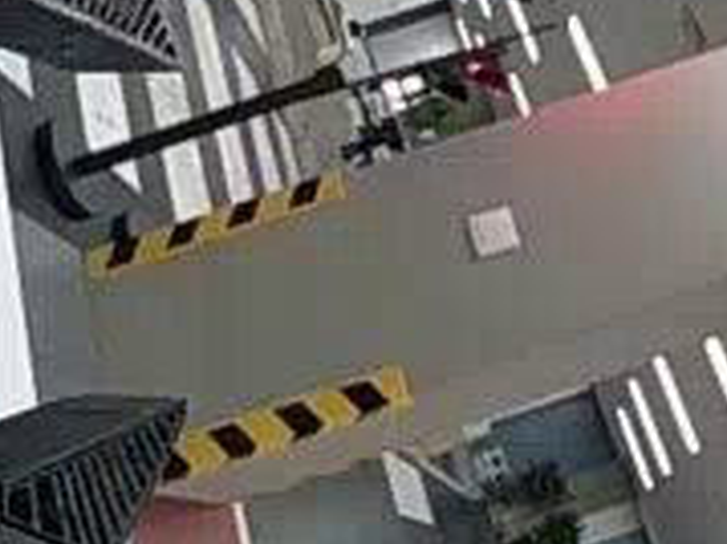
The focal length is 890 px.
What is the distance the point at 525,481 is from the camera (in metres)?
10.045

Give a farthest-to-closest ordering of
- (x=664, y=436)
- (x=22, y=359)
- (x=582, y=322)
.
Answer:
(x=664, y=436) → (x=582, y=322) → (x=22, y=359)

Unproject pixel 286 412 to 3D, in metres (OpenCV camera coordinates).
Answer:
(-0.199, 0.378, 2.466)

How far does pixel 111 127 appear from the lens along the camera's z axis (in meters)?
3.357

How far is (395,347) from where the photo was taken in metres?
2.442

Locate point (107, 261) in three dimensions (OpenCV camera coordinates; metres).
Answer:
(-0.745, -0.034, 2.729)

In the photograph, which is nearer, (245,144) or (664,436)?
(245,144)

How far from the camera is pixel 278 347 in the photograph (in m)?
2.519

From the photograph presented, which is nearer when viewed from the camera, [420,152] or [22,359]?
[22,359]

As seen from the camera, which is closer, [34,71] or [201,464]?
[201,464]

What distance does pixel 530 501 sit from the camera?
9904mm

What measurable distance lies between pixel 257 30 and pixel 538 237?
5.599 meters

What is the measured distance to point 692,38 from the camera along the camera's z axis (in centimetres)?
463.0

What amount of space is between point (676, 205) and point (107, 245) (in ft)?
5.847

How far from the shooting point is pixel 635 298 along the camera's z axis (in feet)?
7.651

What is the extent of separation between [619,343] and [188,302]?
4.151 ft

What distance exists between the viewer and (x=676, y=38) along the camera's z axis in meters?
4.873

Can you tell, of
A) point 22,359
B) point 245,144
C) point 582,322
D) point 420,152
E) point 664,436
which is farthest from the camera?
point 664,436

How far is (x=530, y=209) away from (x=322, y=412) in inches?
31.70

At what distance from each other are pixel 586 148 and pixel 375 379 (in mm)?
899

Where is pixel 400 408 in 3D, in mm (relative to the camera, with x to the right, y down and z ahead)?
(110, 377, 2486)

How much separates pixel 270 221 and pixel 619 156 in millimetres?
1040

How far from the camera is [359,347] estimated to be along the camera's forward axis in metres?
2.465
